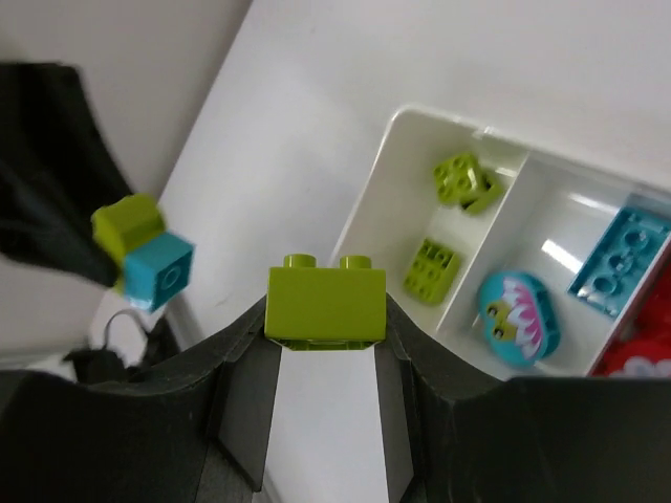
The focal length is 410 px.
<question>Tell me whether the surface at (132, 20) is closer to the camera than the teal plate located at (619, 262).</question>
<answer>No.</answer>
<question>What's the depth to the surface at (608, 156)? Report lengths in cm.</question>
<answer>27.9 centimetres.</answer>
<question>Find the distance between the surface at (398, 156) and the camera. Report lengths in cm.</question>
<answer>30.5 centimetres.</answer>
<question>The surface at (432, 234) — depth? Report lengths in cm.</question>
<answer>35.7 centimetres.</answer>
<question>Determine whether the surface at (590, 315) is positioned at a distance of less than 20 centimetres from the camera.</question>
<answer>No.</answer>
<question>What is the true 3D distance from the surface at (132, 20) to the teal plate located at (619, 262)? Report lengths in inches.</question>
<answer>24.1 inches.</answer>
